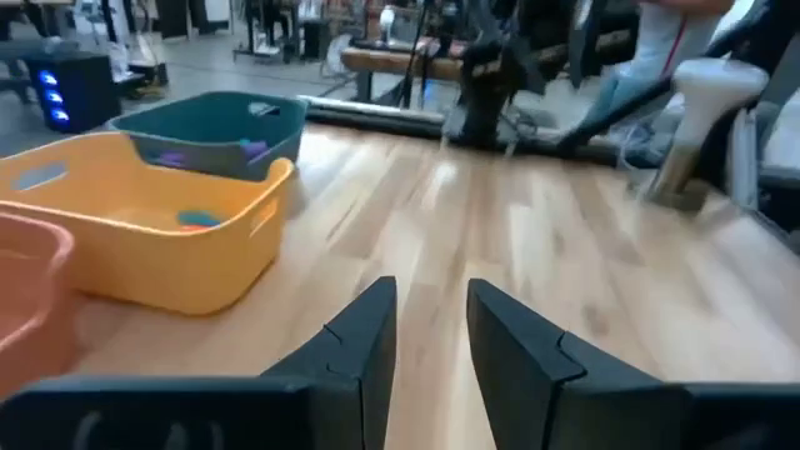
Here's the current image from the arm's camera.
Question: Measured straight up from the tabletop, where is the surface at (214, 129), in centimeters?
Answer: Approximately 3.4 cm.

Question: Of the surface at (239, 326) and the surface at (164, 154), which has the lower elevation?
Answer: The surface at (239, 326).

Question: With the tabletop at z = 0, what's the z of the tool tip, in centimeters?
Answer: Approximately 14.3 cm.

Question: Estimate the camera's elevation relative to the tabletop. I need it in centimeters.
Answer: Approximately 21.3 cm.

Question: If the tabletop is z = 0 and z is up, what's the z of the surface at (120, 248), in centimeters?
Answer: Approximately 6.2 cm.

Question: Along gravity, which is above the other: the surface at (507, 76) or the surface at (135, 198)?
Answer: The surface at (507, 76).

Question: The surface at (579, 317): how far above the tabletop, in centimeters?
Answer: Approximately 0.0 cm.

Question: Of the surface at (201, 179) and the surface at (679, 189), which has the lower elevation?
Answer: The surface at (679, 189).

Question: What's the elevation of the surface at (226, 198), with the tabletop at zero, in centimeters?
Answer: Approximately 3.4 cm.

